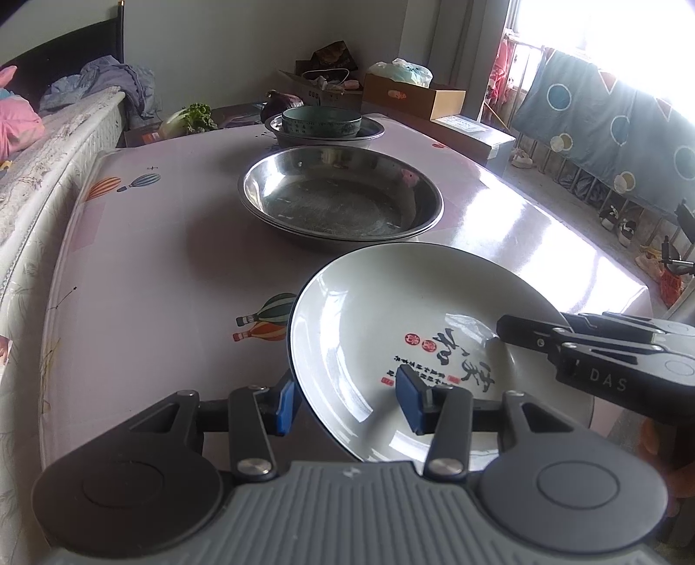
Q1. Which of the surface at (226, 265) or the white ceramic plate located at (417, 330) is the shorter distance from the camera?
A1. the white ceramic plate located at (417, 330)

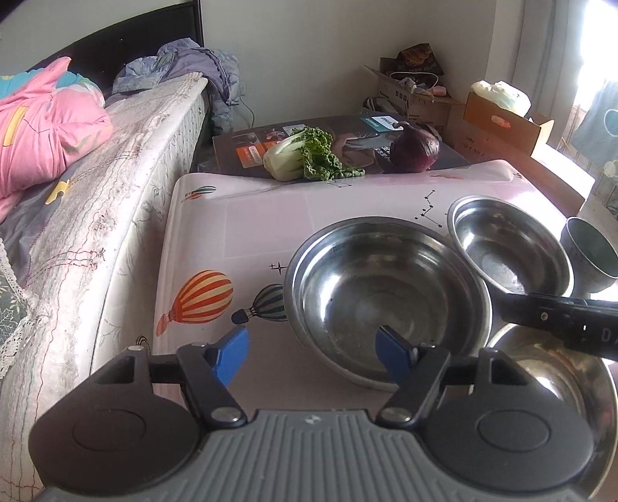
Q2. Which of the steel bowl located at (386, 294) or the cabbage located at (305, 155) is the shorter distance from the camera?
A2. the steel bowl

